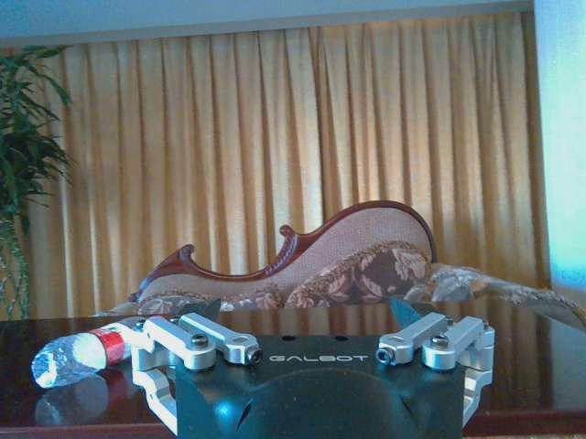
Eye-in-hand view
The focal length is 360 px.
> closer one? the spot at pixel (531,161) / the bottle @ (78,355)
The bottle @ (78,355)
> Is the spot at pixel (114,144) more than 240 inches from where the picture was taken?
No
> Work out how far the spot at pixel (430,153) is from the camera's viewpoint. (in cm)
~251.3 centimeters
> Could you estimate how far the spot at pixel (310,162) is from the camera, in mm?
~2489 millimeters
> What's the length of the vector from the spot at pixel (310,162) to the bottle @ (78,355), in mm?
~2146 millimeters
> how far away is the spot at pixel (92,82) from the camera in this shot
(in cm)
~255.3 centimeters
